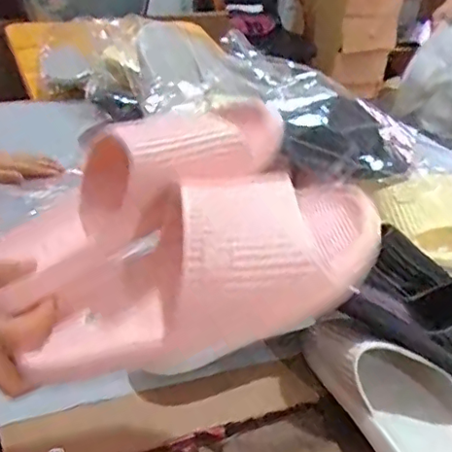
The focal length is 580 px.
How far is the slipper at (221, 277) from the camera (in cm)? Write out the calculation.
Edge pixels: (18, 358), (369, 270)
Physical span across the line of sight ≈ 23.9 cm
Span in the image = sqrt((369 - 18)^2 + (358 - 270)^2) = 362 px
Depth = focal length * physical span / span in the image = 580 * 23.9 / 362 = 38.3 cm
